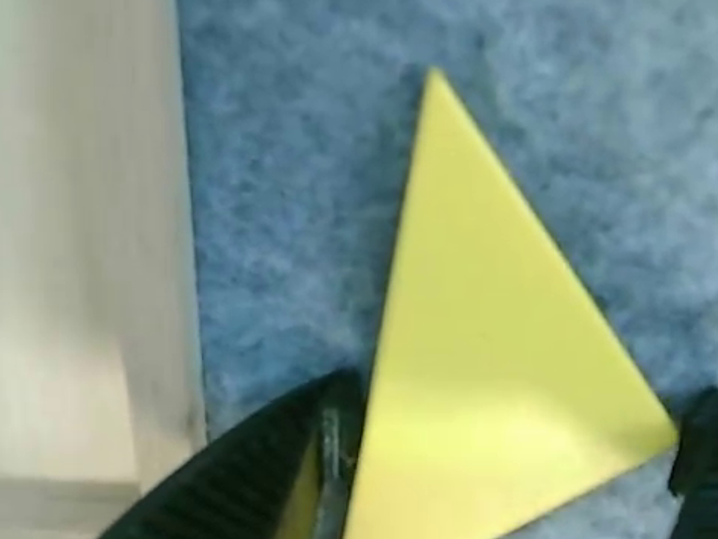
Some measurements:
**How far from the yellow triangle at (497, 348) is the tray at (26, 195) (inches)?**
Just about 2.9 inches.

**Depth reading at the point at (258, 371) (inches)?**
4.6 inches or so.

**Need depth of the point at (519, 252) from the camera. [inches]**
3.8 inches from the camera.

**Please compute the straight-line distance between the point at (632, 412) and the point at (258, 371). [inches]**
Straight line: 2.4 inches.

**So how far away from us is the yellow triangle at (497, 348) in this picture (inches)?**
Looks like 4.1 inches.

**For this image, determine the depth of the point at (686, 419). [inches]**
Somewhere near 4.1 inches.

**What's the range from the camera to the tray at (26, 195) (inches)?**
Estimated at 4.2 inches.

